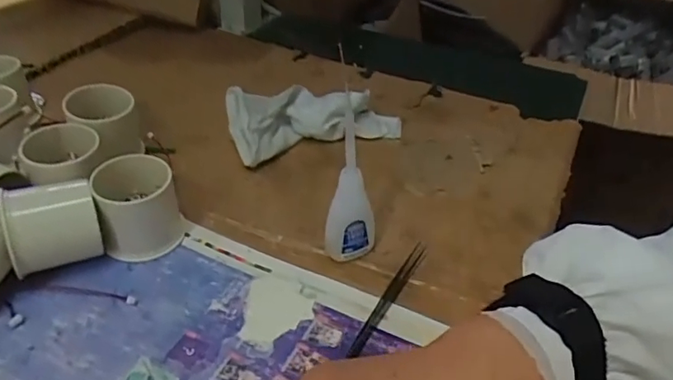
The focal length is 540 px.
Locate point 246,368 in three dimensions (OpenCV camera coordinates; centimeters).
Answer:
(-5.1, 10.0, 30.3)

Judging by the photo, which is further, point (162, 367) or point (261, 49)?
point (261, 49)

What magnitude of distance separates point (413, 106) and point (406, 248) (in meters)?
0.215

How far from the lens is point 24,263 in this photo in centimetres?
32.1

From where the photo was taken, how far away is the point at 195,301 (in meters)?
0.337

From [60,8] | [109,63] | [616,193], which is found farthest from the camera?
[616,193]

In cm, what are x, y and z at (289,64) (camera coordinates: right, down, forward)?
(-5.4, -14.5, 62.3)

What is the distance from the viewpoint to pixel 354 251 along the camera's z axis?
0.366 metres

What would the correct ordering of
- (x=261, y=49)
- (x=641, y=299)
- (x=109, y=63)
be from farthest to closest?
1. (x=261, y=49)
2. (x=109, y=63)
3. (x=641, y=299)

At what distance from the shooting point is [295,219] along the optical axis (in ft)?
1.319

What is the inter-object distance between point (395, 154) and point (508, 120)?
0.437ft

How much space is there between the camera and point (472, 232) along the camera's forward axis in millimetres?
400

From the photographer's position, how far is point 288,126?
0.489m

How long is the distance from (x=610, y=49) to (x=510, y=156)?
1.221 m

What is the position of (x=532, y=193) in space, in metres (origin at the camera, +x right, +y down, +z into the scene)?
(0.160, 0.003, 0.443)

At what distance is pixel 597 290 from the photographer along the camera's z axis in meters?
0.268

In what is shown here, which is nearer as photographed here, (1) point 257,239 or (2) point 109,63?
(1) point 257,239

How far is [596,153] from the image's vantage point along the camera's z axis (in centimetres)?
100.6

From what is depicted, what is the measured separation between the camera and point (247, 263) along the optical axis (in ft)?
1.204

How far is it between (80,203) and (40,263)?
42 mm

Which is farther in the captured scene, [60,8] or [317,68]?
[60,8]

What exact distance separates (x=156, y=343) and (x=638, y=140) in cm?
98.4
